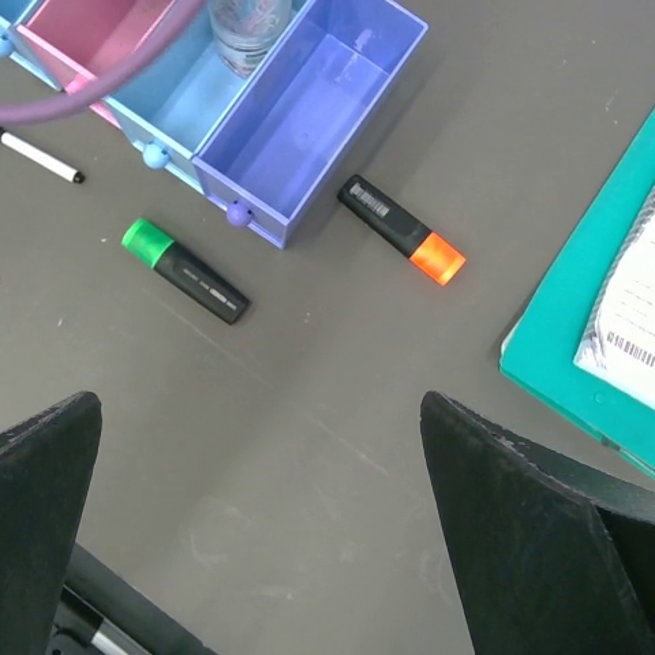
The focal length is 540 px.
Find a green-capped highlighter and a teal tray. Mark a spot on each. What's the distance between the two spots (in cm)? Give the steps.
Green-capped highlighter: pixel (183, 270), depth: about 39.9 cm
Teal tray: pixel (560, 314), depth: about 39.7 cm
Difference in the image plane: about 28.3 cm
Depth difference = 39.9 - 39.7 = 0.2 cm
Total distance = sqrt(difference in the image plane^2 + depth difference^2) = sqrt(28.3^2 + 0.2^2) = 28.3 cm
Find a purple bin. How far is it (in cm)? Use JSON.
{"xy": [307, 116], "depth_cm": 41.8}
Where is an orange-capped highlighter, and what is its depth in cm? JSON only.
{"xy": [400, 228], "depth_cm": 39.7}
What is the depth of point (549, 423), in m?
0.40
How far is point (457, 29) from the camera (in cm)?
42.5
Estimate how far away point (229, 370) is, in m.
0.41
